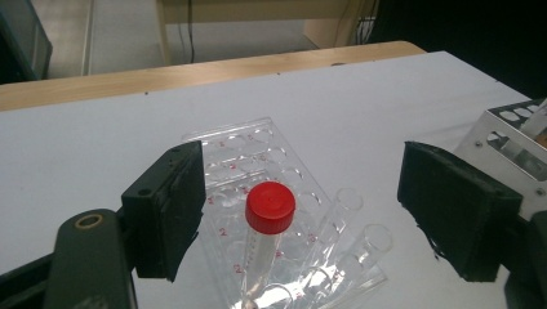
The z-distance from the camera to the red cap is 4.5 in.
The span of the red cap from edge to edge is 0.8 in.
